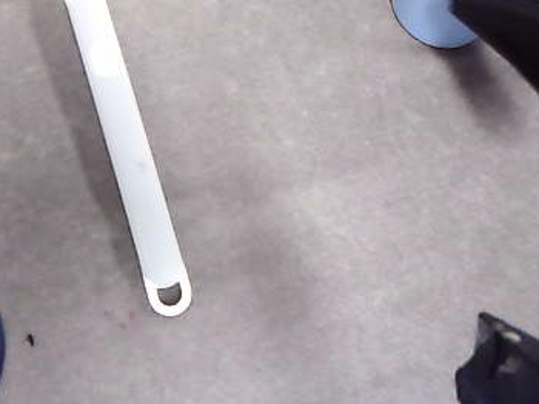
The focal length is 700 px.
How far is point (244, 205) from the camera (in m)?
0.335
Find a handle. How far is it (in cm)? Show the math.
Location: (160, 262)
Opposite edges: (109, 152), (147, 141)
Apparent size = √((147 - 109)² + (152 - 141)²) = 40 px
Real size ≈ 1.7 cm
Distance from the camera = focal length · real size / apparent size = 700 · 1.7 / 40 = 29.8 cm
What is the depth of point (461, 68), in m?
0.392
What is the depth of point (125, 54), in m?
0.355
